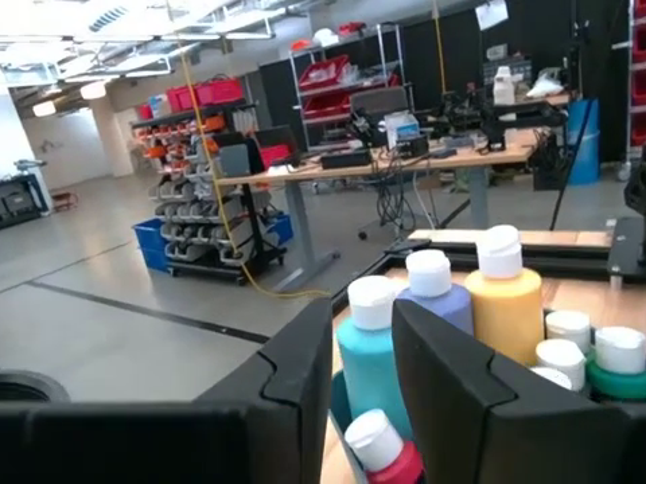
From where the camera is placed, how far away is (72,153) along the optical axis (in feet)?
18.325

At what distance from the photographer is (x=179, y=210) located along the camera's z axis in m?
3.201

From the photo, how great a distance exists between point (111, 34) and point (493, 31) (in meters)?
3.947

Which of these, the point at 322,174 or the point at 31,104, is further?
the point at 31,104

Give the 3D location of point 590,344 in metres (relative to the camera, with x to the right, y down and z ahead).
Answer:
(0.181, 0.070, 0.292)

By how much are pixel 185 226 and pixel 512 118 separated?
2.368 meters

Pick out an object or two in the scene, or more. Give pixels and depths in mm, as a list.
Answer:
- bottles (455,309): 268 mm

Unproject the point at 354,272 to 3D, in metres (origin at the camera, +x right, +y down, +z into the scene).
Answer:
(0.204, 0.197, 2.845)

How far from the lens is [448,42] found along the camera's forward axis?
425.8 centimetres

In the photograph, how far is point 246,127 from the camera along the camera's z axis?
9.632 ft

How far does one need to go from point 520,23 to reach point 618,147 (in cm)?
138.6

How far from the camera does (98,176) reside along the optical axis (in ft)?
19.242

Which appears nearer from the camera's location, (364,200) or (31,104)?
(364,200)

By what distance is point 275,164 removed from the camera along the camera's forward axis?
2.634 m

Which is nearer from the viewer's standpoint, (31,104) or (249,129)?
(249,129)

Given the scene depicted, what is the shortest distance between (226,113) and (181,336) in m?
1.412

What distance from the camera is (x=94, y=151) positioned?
5.705 m

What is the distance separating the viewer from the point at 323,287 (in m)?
2.734
